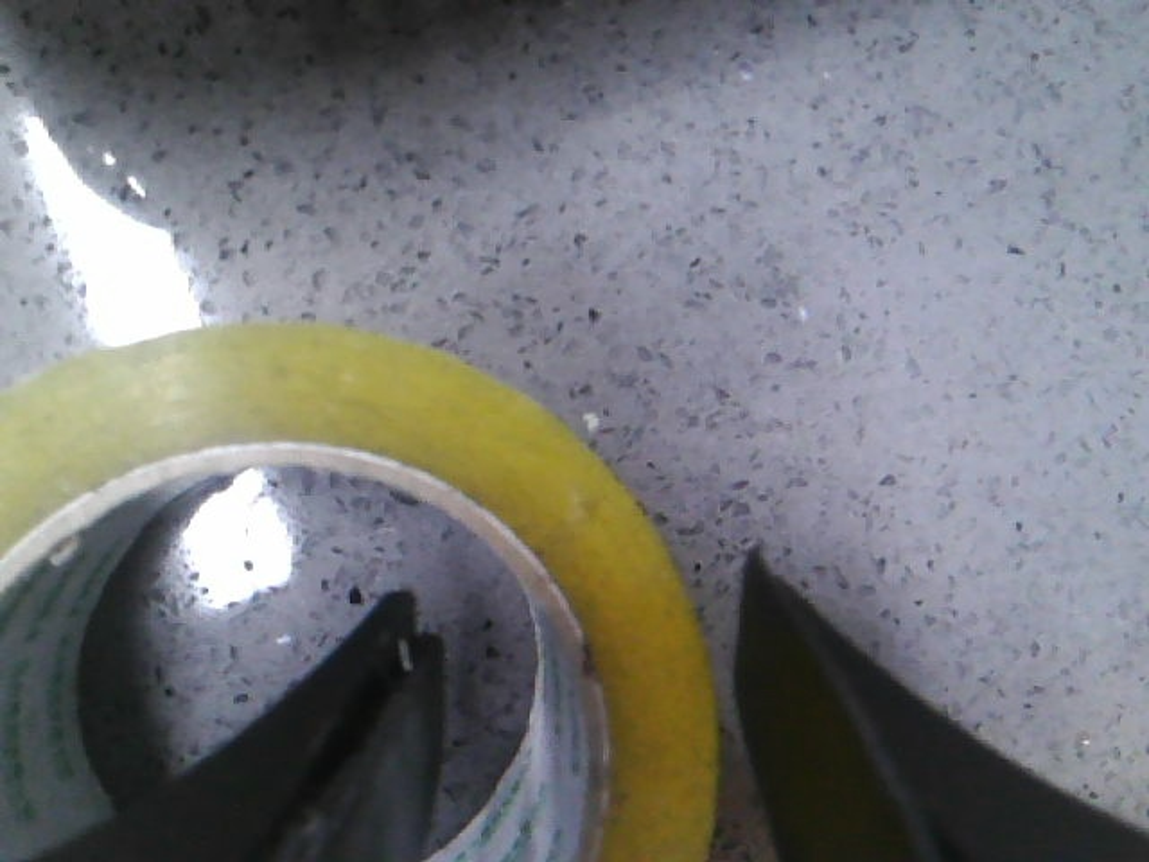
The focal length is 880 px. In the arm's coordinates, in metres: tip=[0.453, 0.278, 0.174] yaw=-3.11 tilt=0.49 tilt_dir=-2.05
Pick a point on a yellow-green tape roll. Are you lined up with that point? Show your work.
Yellow-green tape roll: pixel (110, 413)
Where the gripper would land: (591, 652)
Offset right in the picture ≈ -0.058 m
Offset up in the picture ≈ 0.032 m
Picture right, in the arm's axes = (cos(yaw), sin(yaw)) = (cos(-3.11), sin(-3.11)) = (-1.000, -0.032)
Picture up, in the arm's axes = (-sin(yaw), cos(yaw)) = (0.032, -1.000)
Move = offset right × picture right + offset up × picture up = -0.058 × (-1.000, -0.032) + 0.032 × (0.032, -1.000) = (0.059, -0.030) m
Goal = tip + move = (0.453, 0.278) + (0.059, -0.030) = (0.512, 0.248) m
Length of the move = √(0.059² + (-0.030)²) = 0.066 m
Lined up (within 0.02 m)? 0.066 ≥ 0.02, so no
